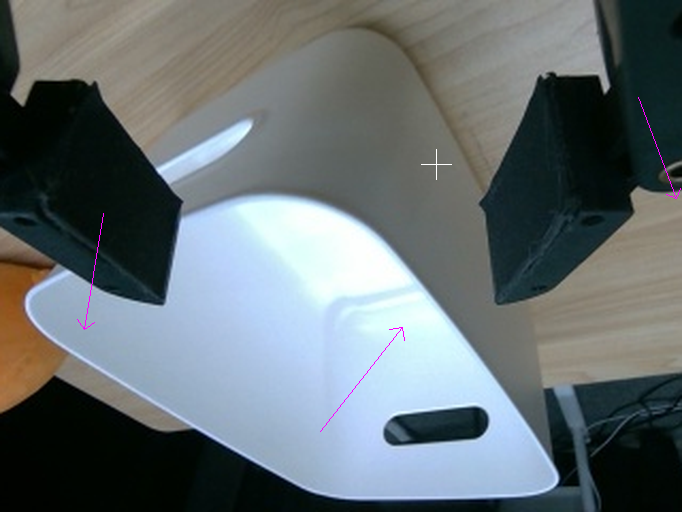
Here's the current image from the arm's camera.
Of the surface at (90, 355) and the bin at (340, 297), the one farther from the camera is the bin at (340, 297).
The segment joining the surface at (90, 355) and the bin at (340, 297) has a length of 21 cm.
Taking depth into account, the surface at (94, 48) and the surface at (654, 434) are 212 cm apart.
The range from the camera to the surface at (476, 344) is 18 cm.
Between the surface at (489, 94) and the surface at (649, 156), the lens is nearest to the surface at (649, 156).
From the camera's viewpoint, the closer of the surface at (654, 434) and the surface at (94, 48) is the surface at (94, 48).
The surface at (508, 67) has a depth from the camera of 24 cm.
